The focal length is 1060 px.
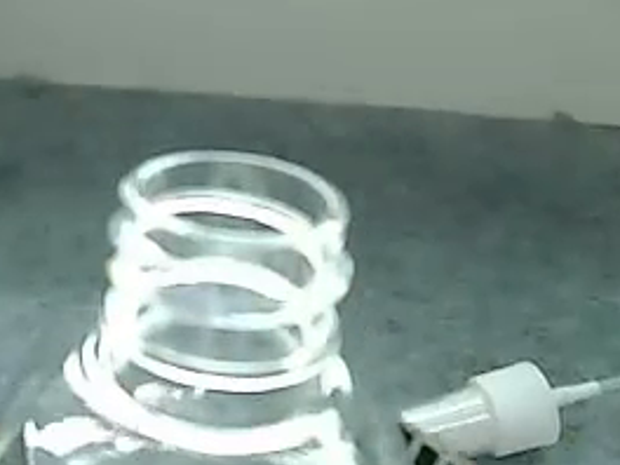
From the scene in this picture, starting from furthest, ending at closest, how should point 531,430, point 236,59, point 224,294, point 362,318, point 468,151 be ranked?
point 236,59 > point 468,151 > point 362,318 > point 531,430 > point 224,294

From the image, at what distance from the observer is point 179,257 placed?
101mm

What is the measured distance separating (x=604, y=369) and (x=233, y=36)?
231 mm

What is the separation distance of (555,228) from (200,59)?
0.18 meters

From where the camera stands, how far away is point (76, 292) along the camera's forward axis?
370 millimetres

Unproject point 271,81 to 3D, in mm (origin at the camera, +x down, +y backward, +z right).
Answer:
(-70, -491, -18)

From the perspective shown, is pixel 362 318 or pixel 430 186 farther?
pixel 430 186

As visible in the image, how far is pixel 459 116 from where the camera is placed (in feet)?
1.56

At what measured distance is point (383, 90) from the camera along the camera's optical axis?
48.2 cm

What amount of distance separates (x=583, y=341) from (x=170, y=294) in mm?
268

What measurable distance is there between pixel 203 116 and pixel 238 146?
0.04m

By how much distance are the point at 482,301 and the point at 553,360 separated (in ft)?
0.11

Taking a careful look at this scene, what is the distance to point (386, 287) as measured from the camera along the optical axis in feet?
1.22

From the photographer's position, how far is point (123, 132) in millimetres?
470

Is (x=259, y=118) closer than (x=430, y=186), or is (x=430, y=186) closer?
(x=430, y=186)

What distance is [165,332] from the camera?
0.10 meters

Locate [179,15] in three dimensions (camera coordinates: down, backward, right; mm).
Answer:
(-100, -483, -59)

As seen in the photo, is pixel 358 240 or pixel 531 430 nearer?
pixel 531 430

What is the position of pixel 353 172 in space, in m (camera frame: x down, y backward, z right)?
(-0.024, -0.436, 0.017)

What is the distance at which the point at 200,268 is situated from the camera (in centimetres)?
10.1

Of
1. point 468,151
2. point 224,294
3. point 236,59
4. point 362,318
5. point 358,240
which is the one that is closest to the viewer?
point 224,294

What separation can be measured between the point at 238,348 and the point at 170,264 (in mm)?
10

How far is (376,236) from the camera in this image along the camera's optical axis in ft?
1.31
